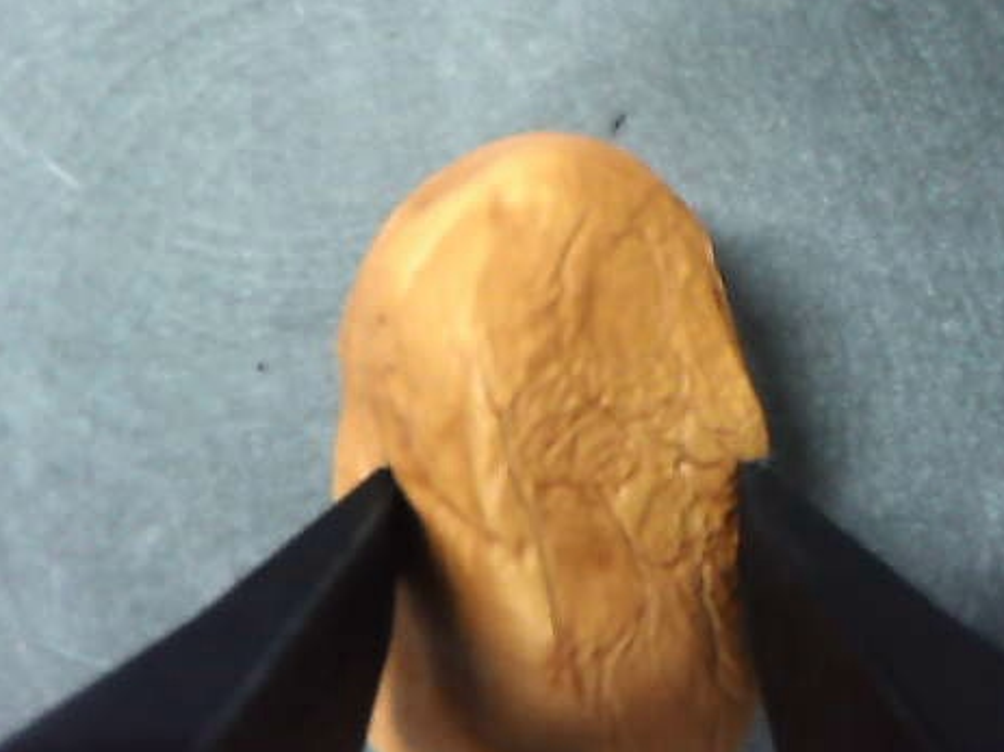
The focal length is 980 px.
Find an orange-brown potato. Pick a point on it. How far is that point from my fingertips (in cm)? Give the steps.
Where the fingertips would meet: pixel (571, 502), depth ≈ 12.3 cm
Orange-brown potato: pixel (549, 389), depth ≈ 10.9 cm
Forward = object depth - fingertip depth = 10.9 - 12.3 = -1.4 cm
Right of the fingertips ≈ -0.3 cm
Down from the fingertips ≈ -1.6 cm
Straight-line distance = sqrt(forward^2 + right^2 + down^2) = sqrt((-1.4)^2 + (-0.3)^2 + (-1.6)^2) = 2.1 cm
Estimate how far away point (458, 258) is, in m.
0.113
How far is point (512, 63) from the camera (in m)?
0.177
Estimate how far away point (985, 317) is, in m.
0.160
